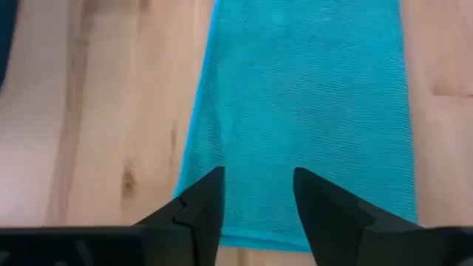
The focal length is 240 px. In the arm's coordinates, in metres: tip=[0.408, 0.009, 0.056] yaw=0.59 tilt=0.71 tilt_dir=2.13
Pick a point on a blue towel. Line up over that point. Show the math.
Blue towel: pixel (301, 100)
Where the gripper would land: (253, 190)
Offset right in the image: about 0.035 m
Offset up in the image: about 0.062 m
Image right, in the arm's axes = (cos(yaw), sin(yaw)) = (cos(0.59), sin(0.59)) = (0.831, 0.556)
Image up, in the arm's axes = (-sin(yaw), cos(yaw)) = (-0.556, 0.831)
Move = offset right * image right + offset up * image up = 0.035 * (0.831, 0.556) + 0.062 * (-0.556, 0.831) = (-0.005, 0.071) m
Goal = tip + move = (0.408, 0.009) + (-0.005, 0.071) = (0.403, 0.080) m
Distance to move = sqrt((-0.005)^2 + 0.071^2) = 0.071 m
Already lined up (within 0.02 m)? 0.071 >= 0.02, so no
